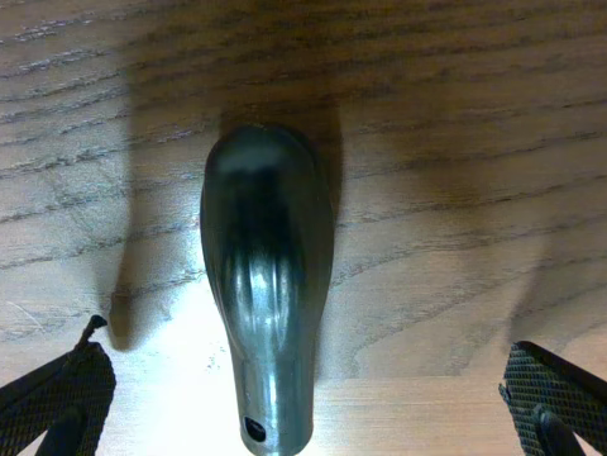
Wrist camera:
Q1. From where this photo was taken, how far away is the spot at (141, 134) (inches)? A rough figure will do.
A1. 3 in

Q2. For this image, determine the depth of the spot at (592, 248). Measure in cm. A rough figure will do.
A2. 9 cm

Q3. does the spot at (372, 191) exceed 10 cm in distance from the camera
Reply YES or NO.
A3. NO

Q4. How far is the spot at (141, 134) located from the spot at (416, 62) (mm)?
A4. 52 mm

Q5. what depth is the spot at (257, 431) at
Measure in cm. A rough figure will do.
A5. 9 cm

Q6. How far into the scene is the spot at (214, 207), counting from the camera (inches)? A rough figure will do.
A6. 3 in

